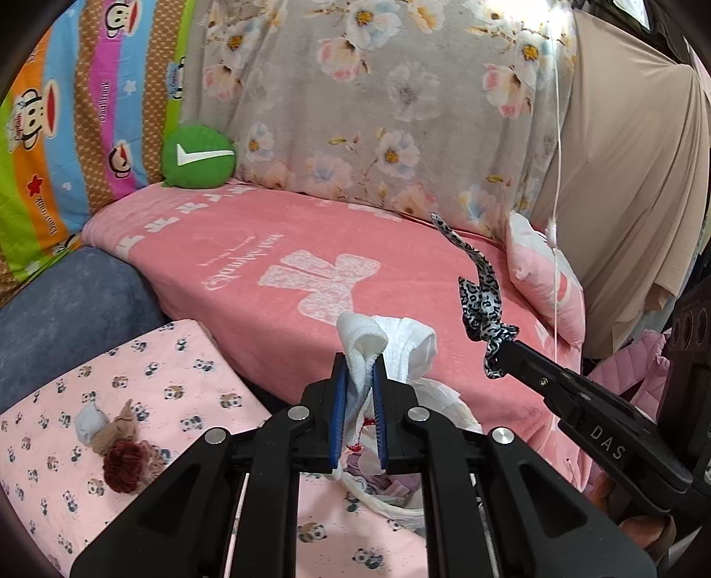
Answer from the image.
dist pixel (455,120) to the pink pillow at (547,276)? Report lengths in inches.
approximately 22.1 in
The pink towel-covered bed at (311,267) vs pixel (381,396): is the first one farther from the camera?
yep
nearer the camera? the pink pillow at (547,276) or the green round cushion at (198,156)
the pink pillow
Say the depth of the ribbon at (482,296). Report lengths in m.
approximately 0.145 m
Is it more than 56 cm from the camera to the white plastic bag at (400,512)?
nope
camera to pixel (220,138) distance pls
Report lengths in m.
approximately 0.947 m
